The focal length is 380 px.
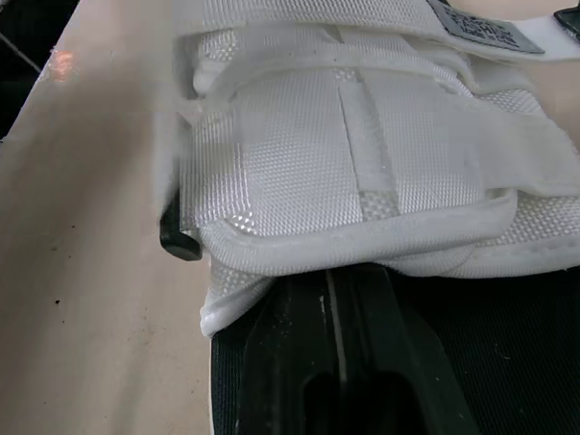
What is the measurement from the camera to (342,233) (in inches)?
2.63

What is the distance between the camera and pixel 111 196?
163 mm

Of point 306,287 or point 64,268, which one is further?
point 64,268

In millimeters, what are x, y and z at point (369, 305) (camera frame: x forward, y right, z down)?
(61, 13, 14)

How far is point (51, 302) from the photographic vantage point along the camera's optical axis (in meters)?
0.135

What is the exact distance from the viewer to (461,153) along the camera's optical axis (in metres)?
0.079

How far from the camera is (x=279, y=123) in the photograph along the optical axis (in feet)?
0.258

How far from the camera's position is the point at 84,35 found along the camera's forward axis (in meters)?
0.277

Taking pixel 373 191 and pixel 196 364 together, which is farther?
pixel 196 364

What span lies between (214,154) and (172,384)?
70 mm

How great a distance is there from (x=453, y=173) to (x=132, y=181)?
136mm

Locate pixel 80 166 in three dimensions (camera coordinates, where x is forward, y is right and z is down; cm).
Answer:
(18.1, -10.0, -2.4)

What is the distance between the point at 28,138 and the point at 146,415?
0.574 feet

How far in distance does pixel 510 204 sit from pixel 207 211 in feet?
0.203

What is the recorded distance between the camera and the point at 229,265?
7.1cm

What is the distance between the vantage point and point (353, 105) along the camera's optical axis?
0.080 metres

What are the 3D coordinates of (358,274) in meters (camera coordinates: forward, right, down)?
(0.067, 0.012, 0.010)

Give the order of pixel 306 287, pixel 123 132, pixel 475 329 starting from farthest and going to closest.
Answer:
1. pixel 123 132
2. pixel 475 329
3. pixel 306 287

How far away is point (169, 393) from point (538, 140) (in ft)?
0.386

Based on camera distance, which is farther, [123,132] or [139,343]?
[123,132]

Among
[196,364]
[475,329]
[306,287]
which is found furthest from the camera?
[196,364]

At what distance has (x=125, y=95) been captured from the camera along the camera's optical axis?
8.37 inches

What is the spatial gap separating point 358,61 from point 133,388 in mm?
108
